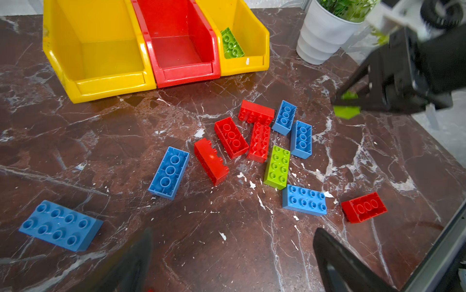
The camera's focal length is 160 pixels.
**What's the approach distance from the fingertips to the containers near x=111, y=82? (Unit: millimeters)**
about 205 mm

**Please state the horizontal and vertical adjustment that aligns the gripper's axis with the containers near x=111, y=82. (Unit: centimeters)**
18.7 cm to the left / 5.4 cm up

